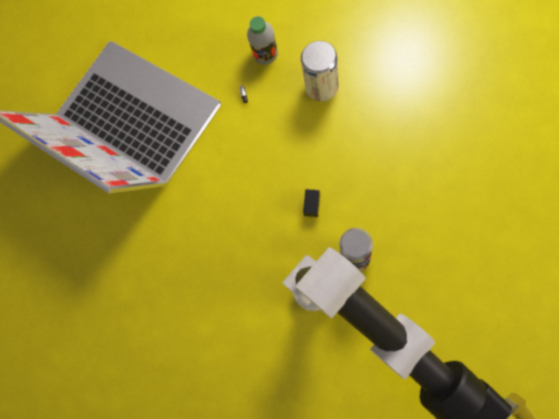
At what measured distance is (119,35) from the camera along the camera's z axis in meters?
1.25

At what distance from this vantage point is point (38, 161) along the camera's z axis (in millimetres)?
1193

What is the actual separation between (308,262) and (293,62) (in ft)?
1.57

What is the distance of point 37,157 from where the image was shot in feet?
3.92

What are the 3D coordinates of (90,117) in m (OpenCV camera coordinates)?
(-0.395, -0.192, 1.192)

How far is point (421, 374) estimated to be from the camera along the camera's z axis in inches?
27.57

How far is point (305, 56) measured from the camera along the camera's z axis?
1043mm

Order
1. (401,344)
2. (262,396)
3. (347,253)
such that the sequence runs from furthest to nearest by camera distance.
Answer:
(262,396) > (347,253) > (401,344)

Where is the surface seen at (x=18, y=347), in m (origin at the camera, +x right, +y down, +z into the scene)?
(-0.503, 0.267, 1.095)

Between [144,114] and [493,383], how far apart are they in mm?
821

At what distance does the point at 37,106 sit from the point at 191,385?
2.223 feet

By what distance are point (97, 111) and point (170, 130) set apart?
0.556 feet

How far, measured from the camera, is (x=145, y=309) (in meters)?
1.08

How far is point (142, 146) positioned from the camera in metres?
1.16

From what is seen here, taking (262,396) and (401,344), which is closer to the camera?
(401,344)

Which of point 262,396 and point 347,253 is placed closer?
point 347,253

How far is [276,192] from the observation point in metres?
1.11

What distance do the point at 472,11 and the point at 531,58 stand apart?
14.7 cm

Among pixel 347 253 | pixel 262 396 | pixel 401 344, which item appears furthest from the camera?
pixel 262 396

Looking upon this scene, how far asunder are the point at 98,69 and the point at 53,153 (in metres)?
0.30

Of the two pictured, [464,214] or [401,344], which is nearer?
[401,344]

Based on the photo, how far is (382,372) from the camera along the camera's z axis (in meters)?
1.00

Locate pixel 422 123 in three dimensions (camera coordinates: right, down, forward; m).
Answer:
(0.270, -0.163, 1.112)
